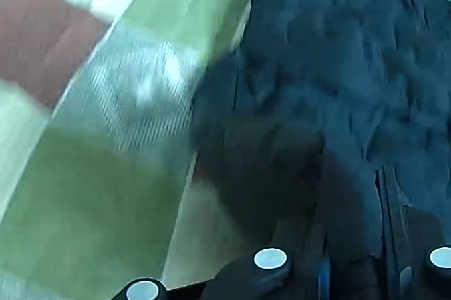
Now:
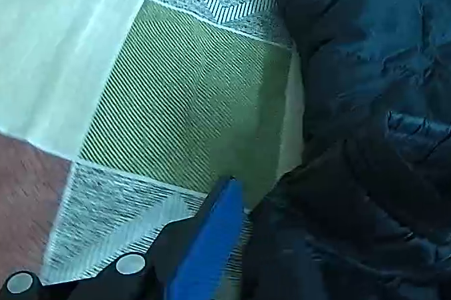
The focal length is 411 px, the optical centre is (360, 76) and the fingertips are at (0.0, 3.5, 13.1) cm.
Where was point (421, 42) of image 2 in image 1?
[329, 9]
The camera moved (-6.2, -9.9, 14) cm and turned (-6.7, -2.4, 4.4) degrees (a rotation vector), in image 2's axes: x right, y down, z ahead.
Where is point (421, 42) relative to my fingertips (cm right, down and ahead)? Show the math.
Match in image 1: (329, 9)
Lens distortion: small
With the camera's turn undone = (329, 9) rotated by (6.7, 2.4, -4.4) degrees = (339, -39)
Parallax in x = 339 − 421 = -82 px
Pixels from centre = 339 − 360 = -21 px
Depth = (focal length × move right − pixels from centre × move ahead) / parallax = (411 × (-6.2) − (-21) × 14) / (-82) = (-2548.2 − (-294)) / (-82) = -2254.2 / (-82) = 27.5 cm
Right of the camera = (x − centre x) × depth / focal length = (421 − 360) × 27.5 / 411 = 4.1 cm
Down from the camera = (y − centre y) × depth / focal length = (42 − 76) × 27.5 / 411 = -2.3 cm
From the fingertips = (right, down, depth) − fingertips = (4.1, -2.3, 27.5) − (0.0, 3.5, 13.1) = (4.1, -5.8, 14.4) cm
Between the fingers? no
